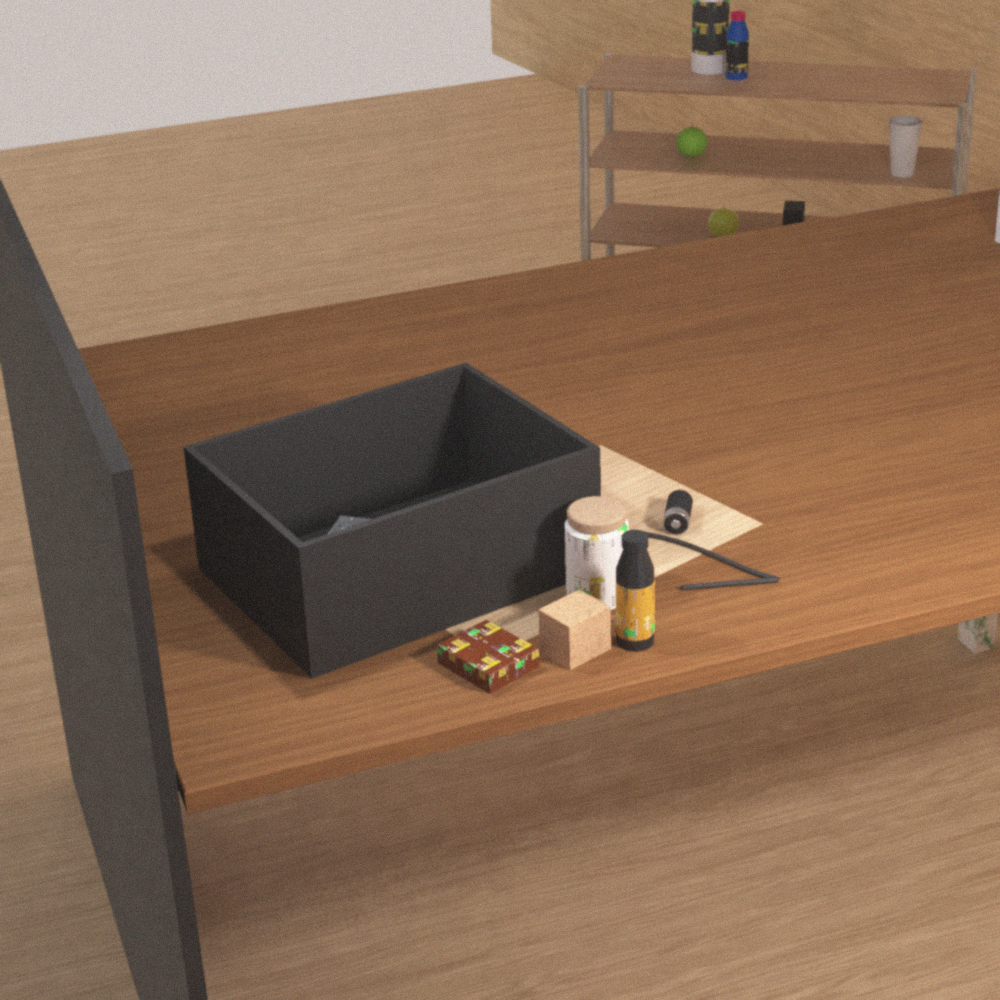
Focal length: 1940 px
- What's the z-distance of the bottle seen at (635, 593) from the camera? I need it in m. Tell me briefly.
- From the viewpoint of this photo, the bottle seen at (635, 593) is 2.17 meters away.
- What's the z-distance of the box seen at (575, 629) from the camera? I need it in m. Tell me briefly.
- From the viewpoint of this photo, the box seen at (575, 629) is 2.16 meters away.
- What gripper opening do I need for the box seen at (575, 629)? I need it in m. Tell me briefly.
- To grasp the box seen at (575, 629), the gripper must open about 0.09 meters.
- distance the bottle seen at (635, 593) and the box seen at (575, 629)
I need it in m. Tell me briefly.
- From the bottle seen at (635, 593) to the box seen at (575, 629) it is 0.08 meters.
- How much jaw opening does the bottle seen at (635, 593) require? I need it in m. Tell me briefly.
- The real-world width of the bottle seen at (635, 593) is close to 0.04 meters.
